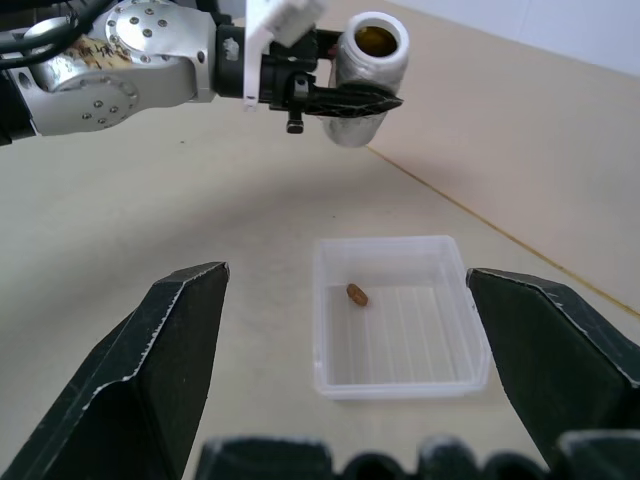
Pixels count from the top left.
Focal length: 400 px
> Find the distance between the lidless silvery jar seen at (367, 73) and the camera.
10.5in, roughly.
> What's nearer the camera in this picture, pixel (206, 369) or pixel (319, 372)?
Pretty sure it's pixel (206, 369).
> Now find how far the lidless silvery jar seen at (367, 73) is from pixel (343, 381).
It comes to 8.0in.
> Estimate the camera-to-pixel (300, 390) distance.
Around 9.8in.
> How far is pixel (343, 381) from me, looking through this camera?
I'd say 9.9in.
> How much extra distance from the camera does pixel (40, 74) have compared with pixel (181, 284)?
Around 6.0in deeper.
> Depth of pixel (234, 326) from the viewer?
Looks like 11.1in.
